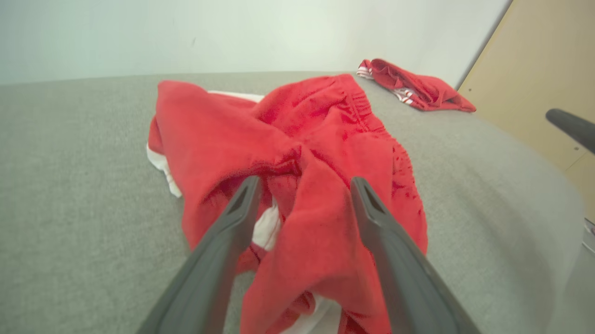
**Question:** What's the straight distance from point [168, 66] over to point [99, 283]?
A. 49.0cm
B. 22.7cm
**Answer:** A. 49.0cm

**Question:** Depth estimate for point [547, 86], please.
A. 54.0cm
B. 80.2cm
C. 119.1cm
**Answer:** B. 80.2cm

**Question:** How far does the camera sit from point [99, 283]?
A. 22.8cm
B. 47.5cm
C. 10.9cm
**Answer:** C. 10.9cm

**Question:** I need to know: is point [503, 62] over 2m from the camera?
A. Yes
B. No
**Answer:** B. No

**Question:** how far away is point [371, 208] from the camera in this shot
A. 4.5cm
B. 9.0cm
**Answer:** B. 9.0cm

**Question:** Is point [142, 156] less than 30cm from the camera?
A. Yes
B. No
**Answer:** A. Yes

